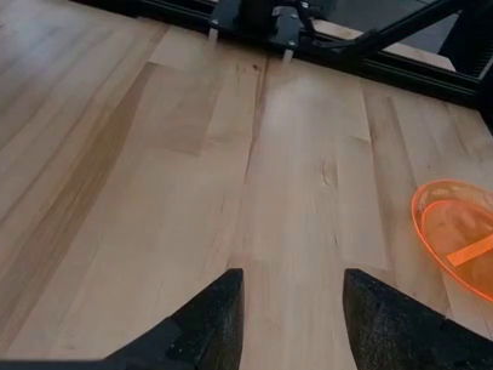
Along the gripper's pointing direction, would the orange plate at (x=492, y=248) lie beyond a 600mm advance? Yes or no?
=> No
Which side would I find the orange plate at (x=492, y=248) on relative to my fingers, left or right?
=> Right
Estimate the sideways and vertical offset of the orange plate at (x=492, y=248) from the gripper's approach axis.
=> Right by 211mm, down by 98mm
